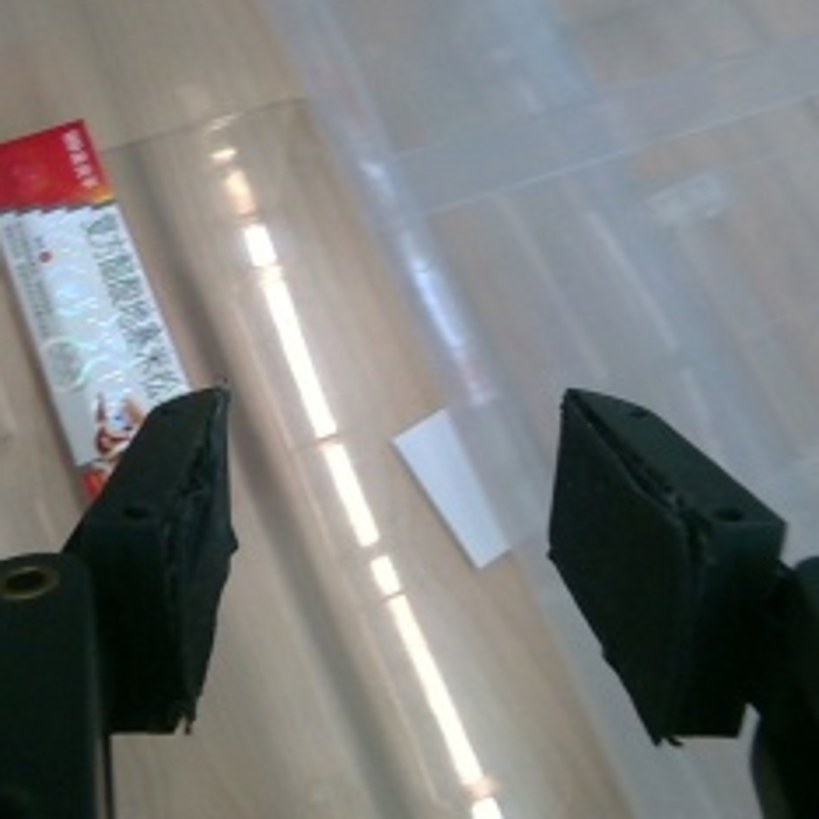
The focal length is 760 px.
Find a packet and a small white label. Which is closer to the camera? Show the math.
Packet: at (64, 302), depth ≈ 23.5 cm
Small white label: at (453, 488), depth ≈ 25.9 cm
Depths: 23.5 < 25.9
Closer to the camera: packet
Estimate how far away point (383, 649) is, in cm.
24.2
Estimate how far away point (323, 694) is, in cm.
23.7
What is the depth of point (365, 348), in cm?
27.0
